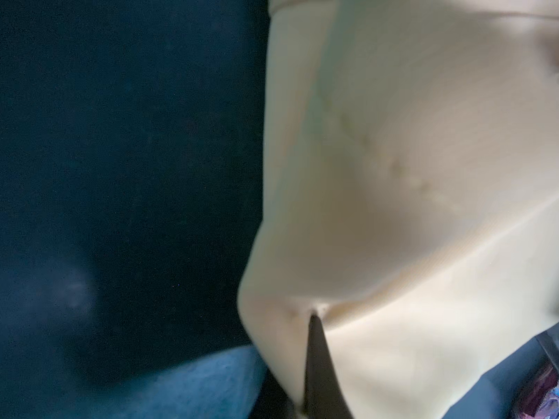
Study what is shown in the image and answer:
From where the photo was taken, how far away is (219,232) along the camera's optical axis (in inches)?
3.05

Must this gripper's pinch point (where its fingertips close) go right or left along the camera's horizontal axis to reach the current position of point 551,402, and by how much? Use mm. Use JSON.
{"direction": "right", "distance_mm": 342}

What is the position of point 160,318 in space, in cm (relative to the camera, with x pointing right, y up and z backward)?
(-3.8, -3.3, -7.9)

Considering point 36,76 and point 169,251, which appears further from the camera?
point 169,251

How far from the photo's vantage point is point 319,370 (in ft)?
0.224

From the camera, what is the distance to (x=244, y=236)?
81mm

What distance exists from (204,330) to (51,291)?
0.143ft

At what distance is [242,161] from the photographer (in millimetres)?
73

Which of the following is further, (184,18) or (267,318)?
(267,318)

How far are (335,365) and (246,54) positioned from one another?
0.393 ft

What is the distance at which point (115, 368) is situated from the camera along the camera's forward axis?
0.257 ft

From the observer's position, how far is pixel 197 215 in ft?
0.240

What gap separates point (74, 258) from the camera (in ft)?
0.214

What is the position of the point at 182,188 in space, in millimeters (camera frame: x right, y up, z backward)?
(-28, 6, -70)

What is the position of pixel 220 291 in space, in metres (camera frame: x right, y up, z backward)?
(-0.020, -0.026, -0.084)

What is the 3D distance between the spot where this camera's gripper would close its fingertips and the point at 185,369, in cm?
4.0

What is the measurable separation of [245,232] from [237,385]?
0.210 feet

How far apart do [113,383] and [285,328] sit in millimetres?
56

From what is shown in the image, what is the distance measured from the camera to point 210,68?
63mm

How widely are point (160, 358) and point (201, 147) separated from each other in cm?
6.7

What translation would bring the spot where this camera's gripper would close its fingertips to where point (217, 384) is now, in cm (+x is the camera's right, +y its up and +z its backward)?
(-3.0, -1.6, 0.0)

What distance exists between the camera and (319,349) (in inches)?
2.99

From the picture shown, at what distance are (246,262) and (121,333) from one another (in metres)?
0.041

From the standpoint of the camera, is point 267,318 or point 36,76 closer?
point 36,76
